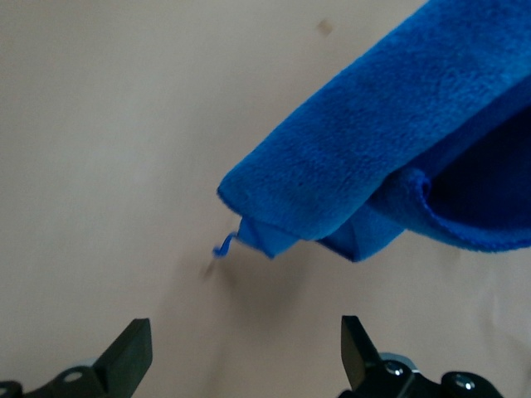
Centering the tool tip on the blue towel at column 413, row 140 calls for a sideways translation of 7.3cm to the right.
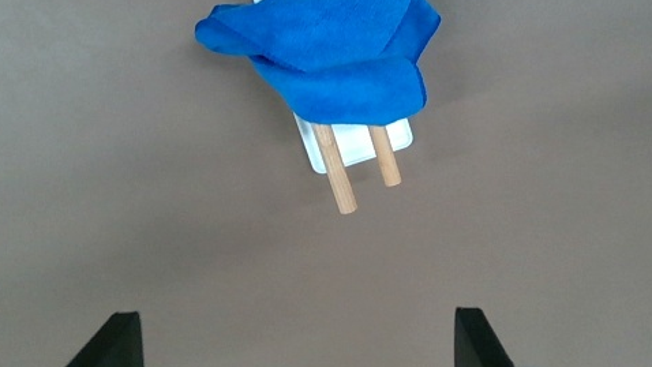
Centering the tool tip on the blue towel at column 337, row 38 calls for a sideways translation of 1.2cm to the right.
